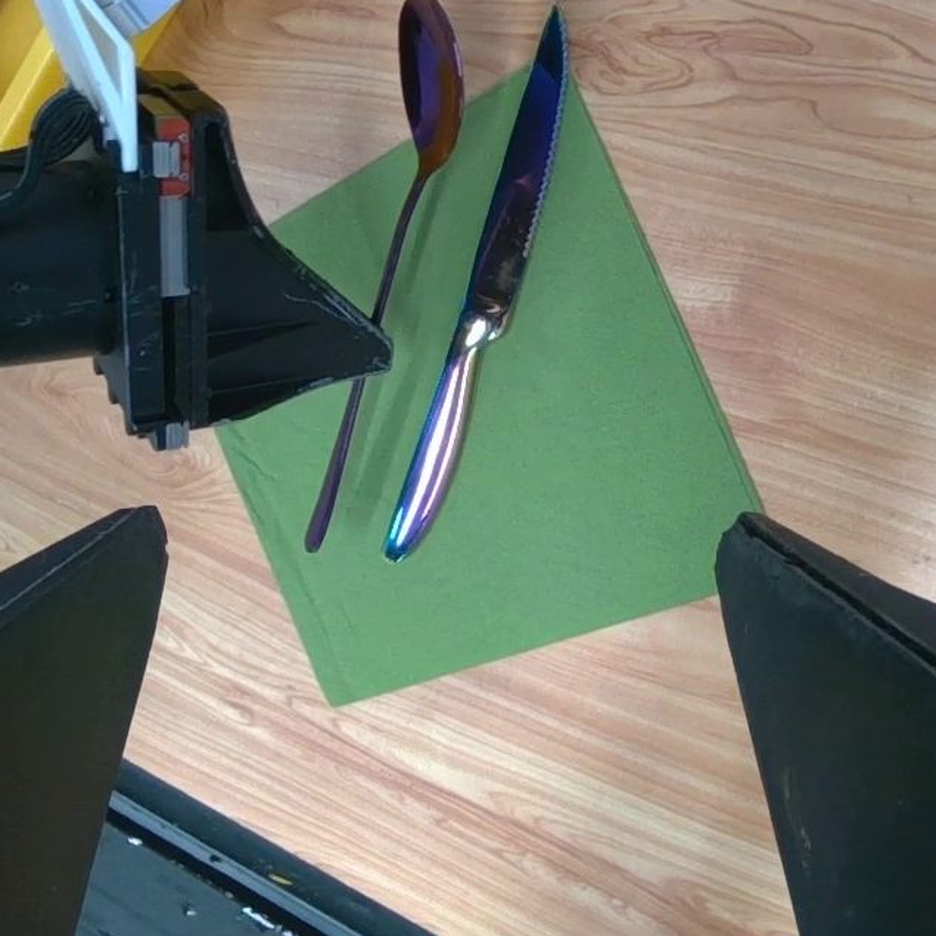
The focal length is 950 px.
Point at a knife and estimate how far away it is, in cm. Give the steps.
Location: (488, 270)
Endpoints: (409, 553), (565, 49)
Apparent size = √((565 - 409)² + (553 - 49)²) = 528 px
True size ≈ 19.8 cm
Distance from the camera = focal length · true size / apparent size = 950 · 19.8 / 528 = 35.6 cm
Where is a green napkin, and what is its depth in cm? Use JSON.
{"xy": [571, 470], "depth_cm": 35.4}
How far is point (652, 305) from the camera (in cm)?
33.3
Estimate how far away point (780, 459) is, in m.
0.323
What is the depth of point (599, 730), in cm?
36.5
